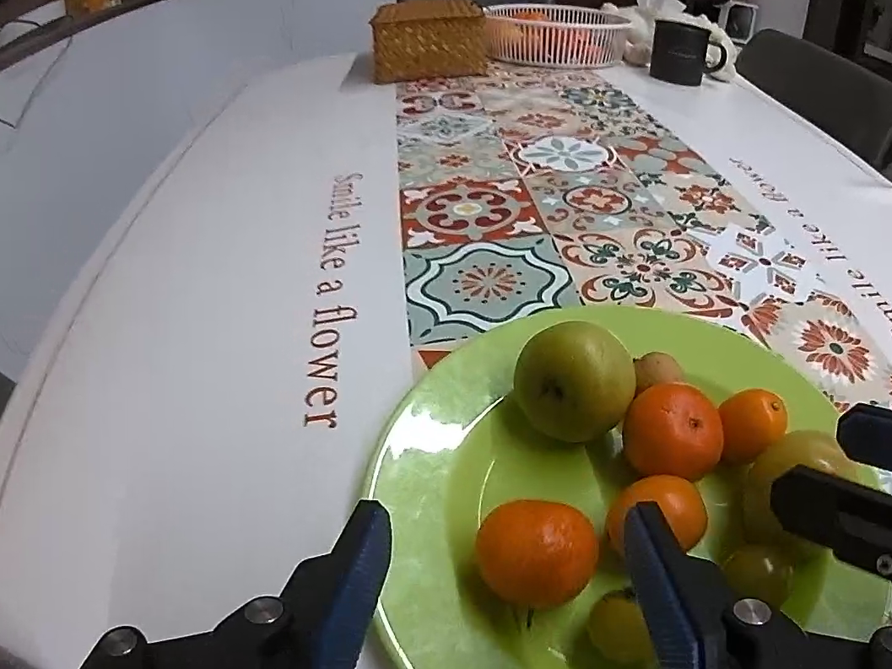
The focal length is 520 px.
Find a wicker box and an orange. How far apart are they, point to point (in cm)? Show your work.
Wicker box: pixel (435, 37), depth ≈ 57.8 cm
Orange: pixel (534, 547), depth ≈ 15.3 cm
Difference across the image ≈ 51.8 cm
Depth difference = 57.8 − 15.3 = 42.5 cm
Total distance = √(difference across the image² + depth difference²) = √(51.8² + 42.5²) = 67.0 cm
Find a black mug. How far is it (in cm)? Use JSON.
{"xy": [679, 60], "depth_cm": 62.6}
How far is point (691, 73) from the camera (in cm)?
64.0
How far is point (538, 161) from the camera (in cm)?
42.3
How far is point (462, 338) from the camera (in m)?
0.27
